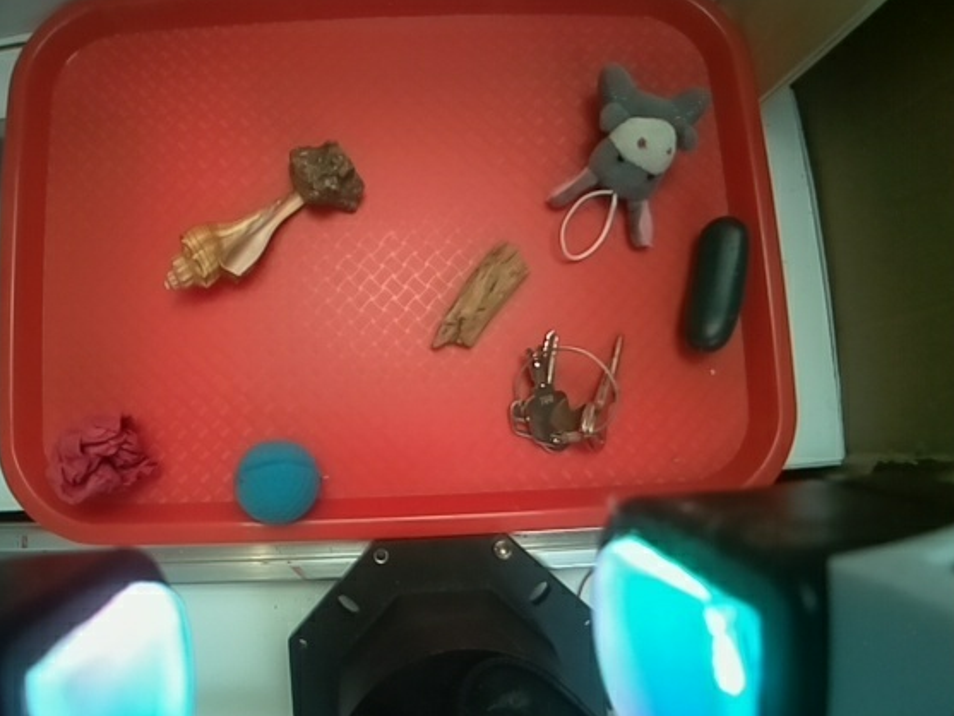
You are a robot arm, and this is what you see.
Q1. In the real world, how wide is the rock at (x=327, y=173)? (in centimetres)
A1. 3.5 centimetres

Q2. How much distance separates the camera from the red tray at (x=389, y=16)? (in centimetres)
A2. 30.4 centimetres

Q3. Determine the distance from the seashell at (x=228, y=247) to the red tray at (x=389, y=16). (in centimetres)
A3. 16.0 centimetres

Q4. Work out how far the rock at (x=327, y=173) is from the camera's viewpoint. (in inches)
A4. 10.9 inches

